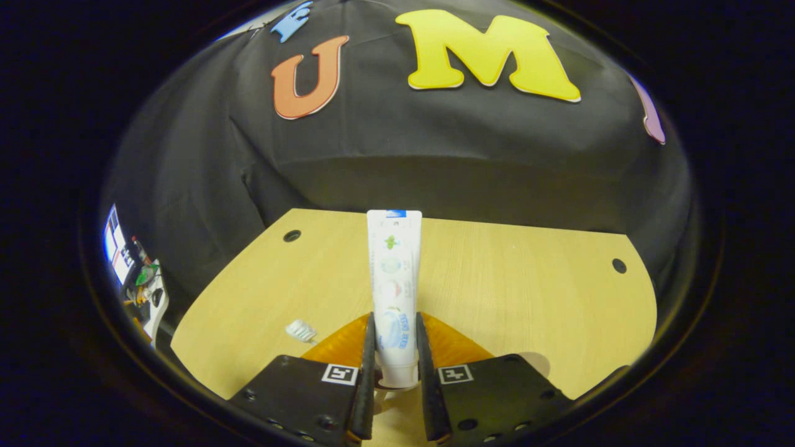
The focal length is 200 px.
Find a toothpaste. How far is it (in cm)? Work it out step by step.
Pixel: (394, 292)
Opposite edges: (372, 299), (416, 299)
Apparent size = 416 - 372 = 44 px
True size ≈ 2.7 cm
Distance = focal length × true size / apparent size = 200 × 2.7 / 44 = 12.3 cm
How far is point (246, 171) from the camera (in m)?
0.559
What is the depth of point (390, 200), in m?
0.490
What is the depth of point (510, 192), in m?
0.378
